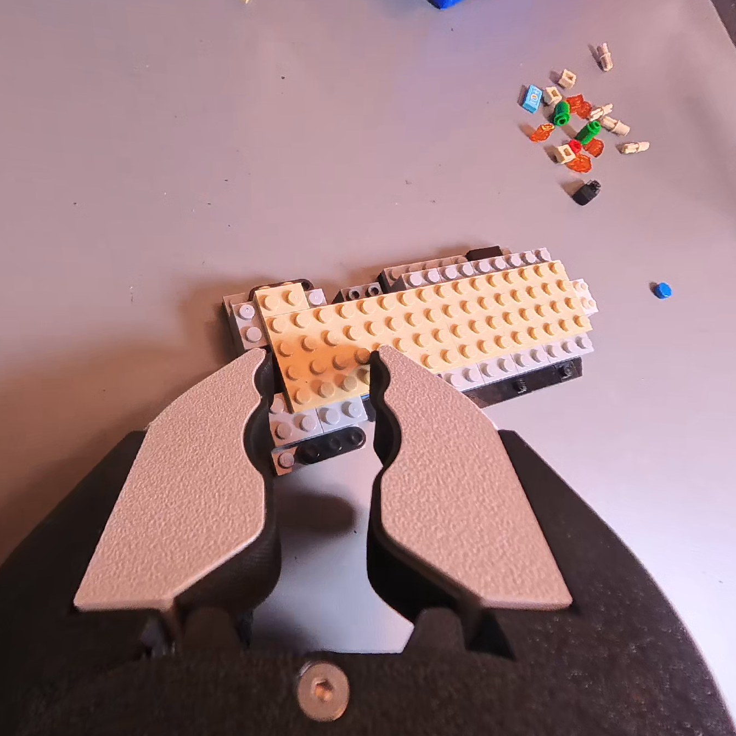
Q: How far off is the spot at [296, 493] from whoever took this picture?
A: That's 0.143 m.
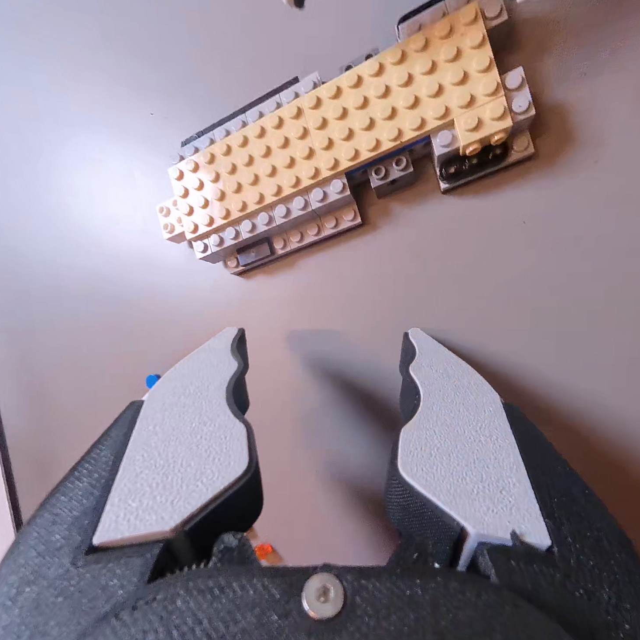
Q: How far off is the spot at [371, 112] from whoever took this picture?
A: That's 0.136 m.
